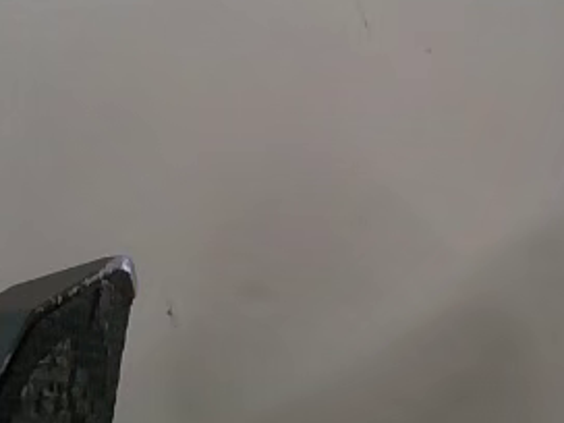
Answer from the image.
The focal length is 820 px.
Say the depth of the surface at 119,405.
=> 4.6in from the camera.
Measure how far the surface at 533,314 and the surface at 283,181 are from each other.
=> 1.8in
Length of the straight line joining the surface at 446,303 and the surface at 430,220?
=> Roughly 0.6in.
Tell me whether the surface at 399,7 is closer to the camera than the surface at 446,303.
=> No
